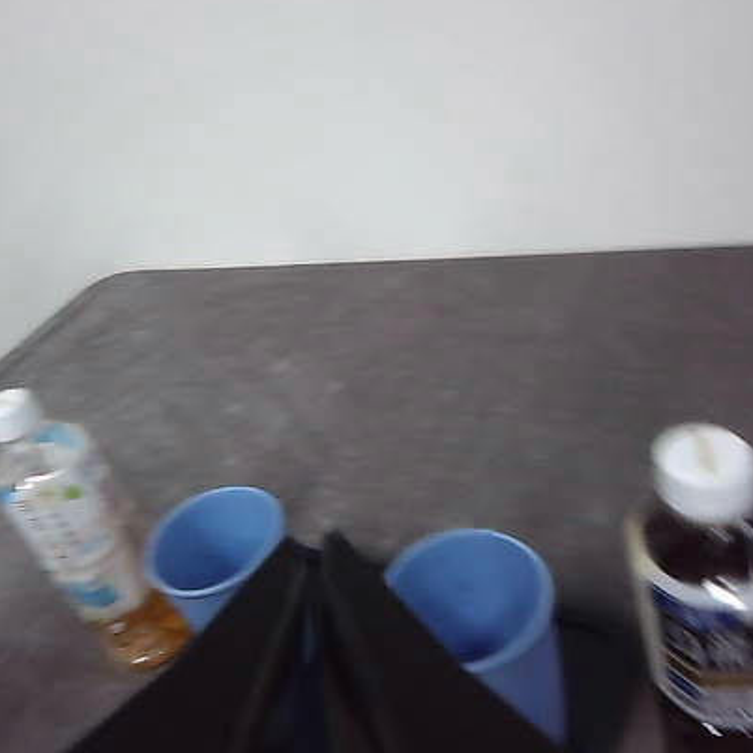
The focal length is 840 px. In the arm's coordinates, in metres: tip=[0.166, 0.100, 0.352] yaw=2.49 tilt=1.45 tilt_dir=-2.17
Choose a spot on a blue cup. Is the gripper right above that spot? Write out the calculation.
Blue cup: at (474, 587)
Going straight down, the gripper lands: below the image
Error right in the image ≈ 0.004 m
Error up in the image ≈ 0.234 m
Image right, in the arm's axes = (cos(yaw), sin(yaw)) = (cos(2.49), sin(2.49)) = (-0.795, 0.606)
Image up, in the arm's axes = (-sin(yaw), cos(yaw)) = (-0.606, -0.795)
Move = error right × image right + error up × image up = 0.004 × (-0.795, 0.606) + 0.234 × (-0.606, -0.795) = (-0.145, -0.184) m
New position = tip + move = (0.166, 0.100) + (-0.145, -0.184) = (0.021, -0.084) m
Length of the move = √((-0.145)² + (-0.184)²) = 0.234 m
Lined up (within 0.02 m)? 0.234 ≥ 0.02, so no
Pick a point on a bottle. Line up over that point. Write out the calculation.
Bottle: at (51, 480)
Going straight down, the gripper lands: below the image
Error right in the image ≈ -0.204 m
Error up in the image ≈ 0.289 m
Image right, in the arm's axes = (cos(yaw), sin(yaw)) = (cos(2.49), sin(2.49)) = (-0.795, 0.606)
Image up, in the arm's axes = (-sin(yaw), cos(yaw)) = (-0.606, -0.795)
Move = error right × image right + error up × image up = -0.204 × (-0.795, 0.606) + 0.289 × (-0.606, -0.795) = (-0.013, -0.353) m
New position = tip + move = (0.166, 0.100) + (-0.013, -0.353) = (0.153, -0.253) m
Length of the move = √((-0.013)² + (-0.353)²) = 0.353 m
Lined up to begin with (within 0.02 m)? 0.353 ≥ 0.02, so no
